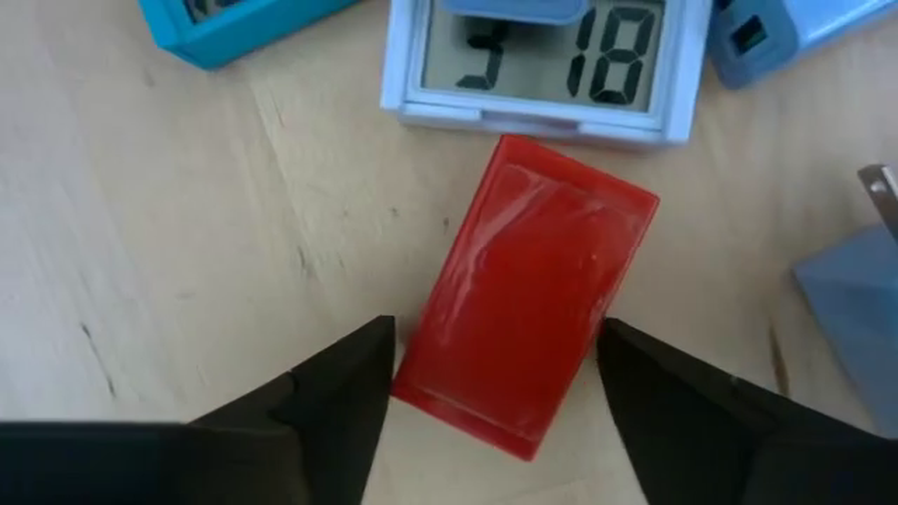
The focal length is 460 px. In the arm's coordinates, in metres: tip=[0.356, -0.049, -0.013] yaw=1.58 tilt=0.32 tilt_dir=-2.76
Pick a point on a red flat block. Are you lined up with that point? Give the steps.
Red flat block: at (531, 286)
Going straight down, the gripper lands at: (495, 336)
Gap right in the image: about 0.007 m
Gap up in the image: about 0.015 m
Image right, in the arm's axes = (cos(yaw), sin(yaw)) = (cos(1.58), sin(1.58)) = (-0.009, 1.000)
Image up, in the arm's axes = (-sin(yaw), cos(yaw)) = (-1.000, -0.009)
Move = gap right * image right + gap up * image up = 0.007 * (-0.009, 1.000) + 0.015 * (-1.000, -0.009) = (-0.015, 0.007) m
New position = tip + move = (0.356, -0.049) + (-0.015, 0.007) = (0.341, -0.042) m
Length of the move = sqrt((-0.015)^2 + 0.007^2) = 0.017 m
Lined up (within 0.02 m)? 0.017 < 0.02, so yes
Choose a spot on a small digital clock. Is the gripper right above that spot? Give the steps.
Small digital clock: at (545, 59)
Going straight down, the gripper lands at: (495, 336)
Gap right in the image: about 0.011 m
Gap up in the image: about 0.058 m
Image right, in the arm's axes = (cos(yaw), sin(yaw)) = (cos(1.58), sin(1.58)) = (-0.009, 1.000)
Image up, in the arm's axes = (-sin(yaw), cos(yaw)) = (-1.000, -0.009)
Move = gap right * image right + gap up * image up = 0.011 * (-0.009, 1.000) + 0.058 * (-1.000, -0.009) = (-0.058, 0.010) m
New position = tip + move = (0.356, -0.049) + (-0.058, 0.010) = (0.298, -0.039) m
Length of the move = sqrt((-0.058)^2 + 0.010^2) = 0.059 m
Lined up (within 0.02 m)? 0.059 >= 0.02, so no
